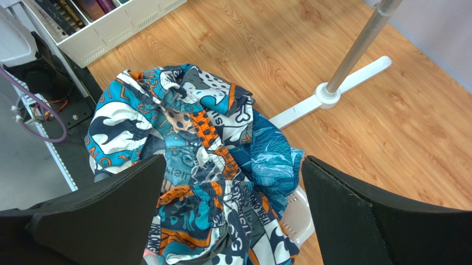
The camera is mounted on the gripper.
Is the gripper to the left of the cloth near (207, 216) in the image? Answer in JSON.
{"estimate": false}
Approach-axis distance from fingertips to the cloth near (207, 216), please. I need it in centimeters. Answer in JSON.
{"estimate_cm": 3.3}
